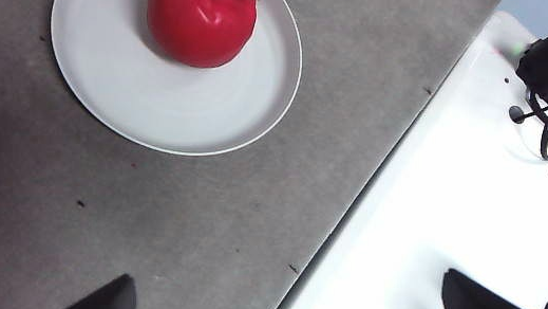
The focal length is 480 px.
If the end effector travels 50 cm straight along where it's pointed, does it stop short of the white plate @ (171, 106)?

No

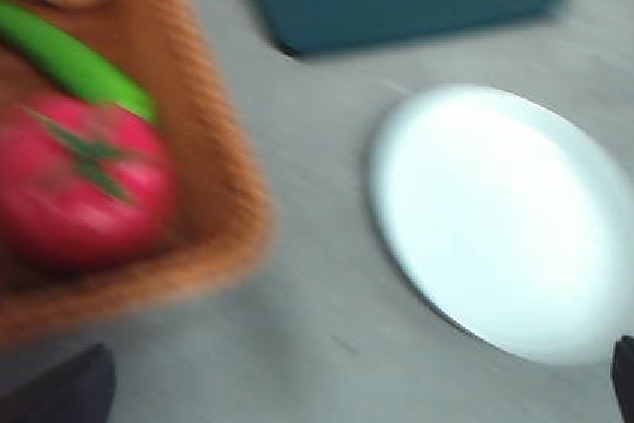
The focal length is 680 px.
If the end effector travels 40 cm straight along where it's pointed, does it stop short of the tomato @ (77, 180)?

No

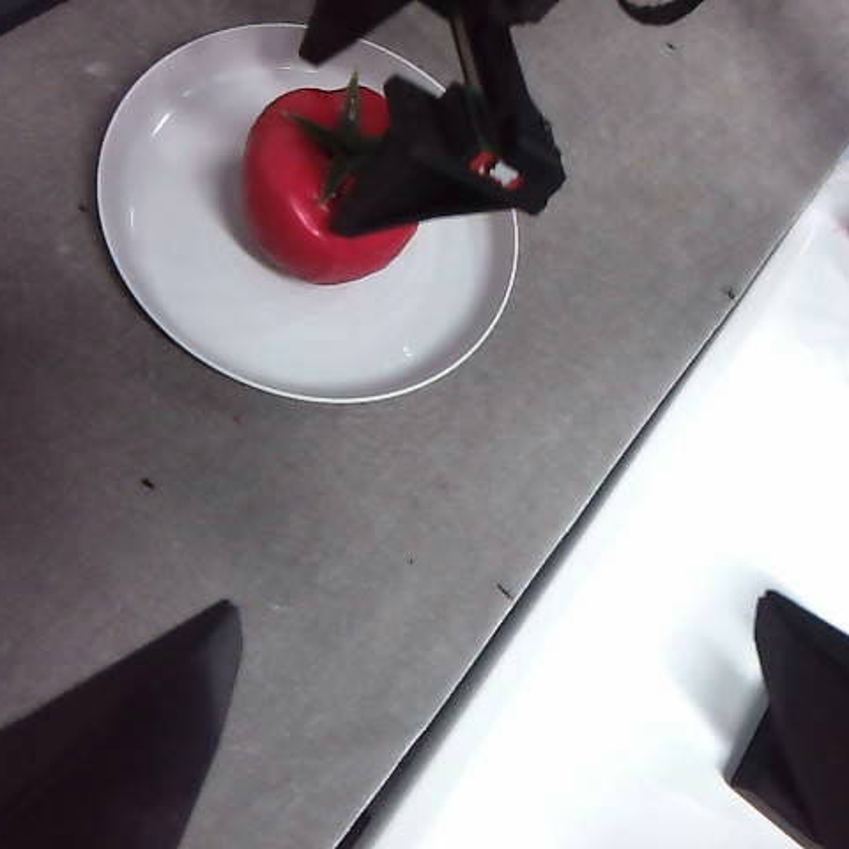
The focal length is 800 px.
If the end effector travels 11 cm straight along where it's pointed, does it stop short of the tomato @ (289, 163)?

Yes

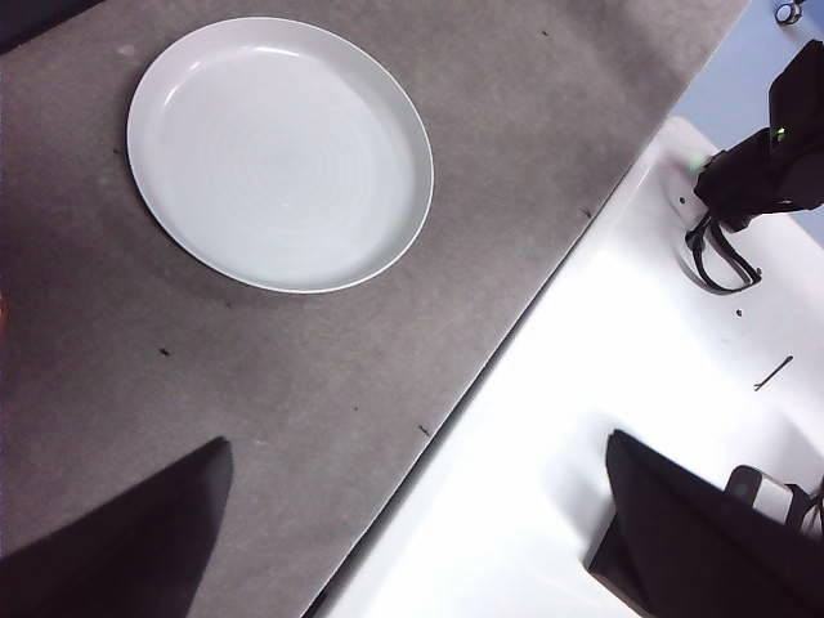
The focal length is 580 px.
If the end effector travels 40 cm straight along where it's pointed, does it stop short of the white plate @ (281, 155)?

No

